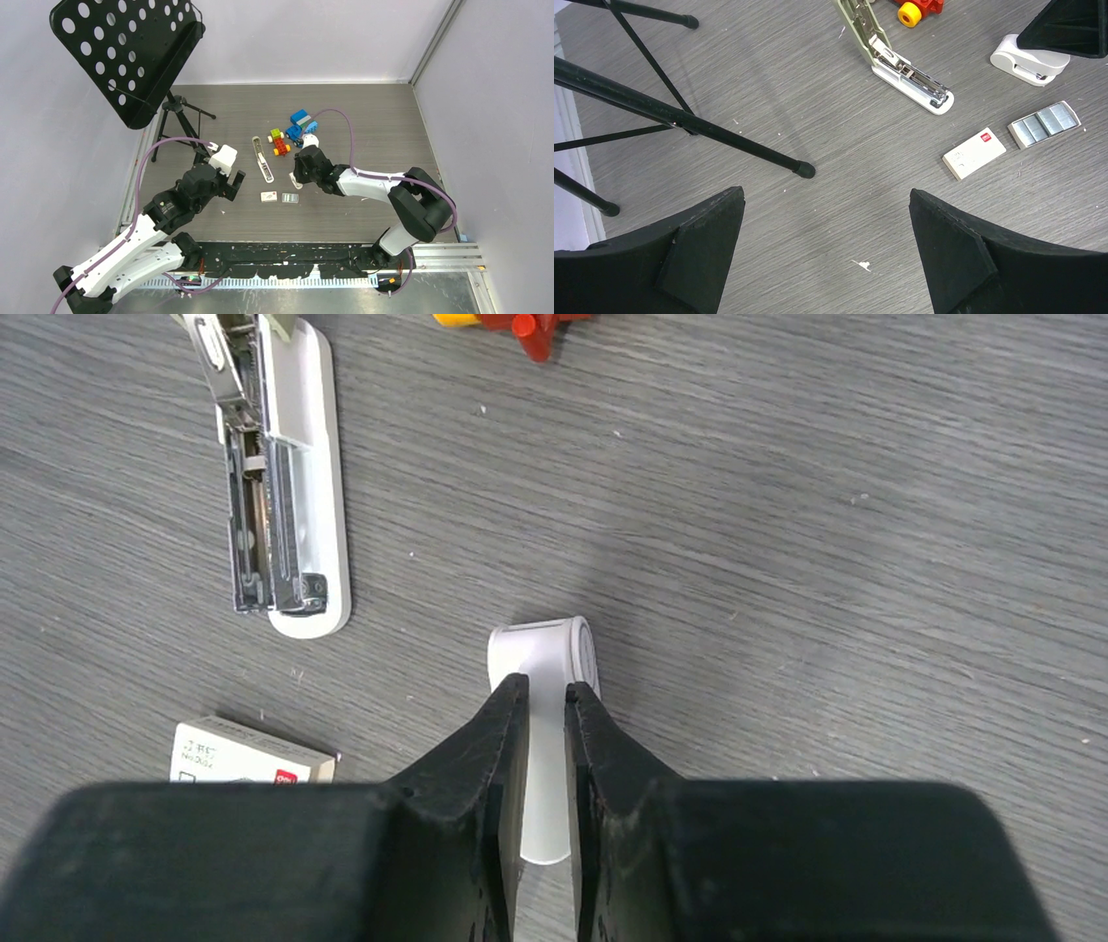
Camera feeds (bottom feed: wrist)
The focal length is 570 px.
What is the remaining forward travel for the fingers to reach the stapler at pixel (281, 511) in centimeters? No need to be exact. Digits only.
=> 6
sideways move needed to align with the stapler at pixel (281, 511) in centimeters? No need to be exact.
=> 8 to the left
